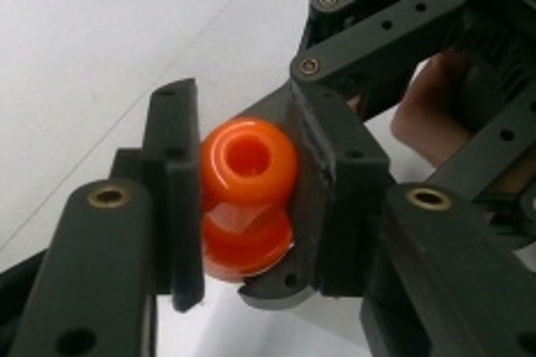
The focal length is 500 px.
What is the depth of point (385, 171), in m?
0.080
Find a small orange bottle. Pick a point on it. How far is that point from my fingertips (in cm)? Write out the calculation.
Where the fingertips would meet: pixel (229, 151), depth: about 10.8 cm
Small orange bottle: pixel (249, 162), depth: about 10.2 cm
Forward = object depth - fingertip depth = 10.2 - 10.8 = -0.6 cm
Right of the fingertips: about 0.4 cm
Down from the fingertips: about 0.2 cm
Straight-line distance = sqrt(forward^2 + right^2 + down^2) = sqrt((-0.6)^2 + 0.4^2 + 0.2^2) = 0.7 cm
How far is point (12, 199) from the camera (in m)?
0.198
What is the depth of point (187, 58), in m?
0.278
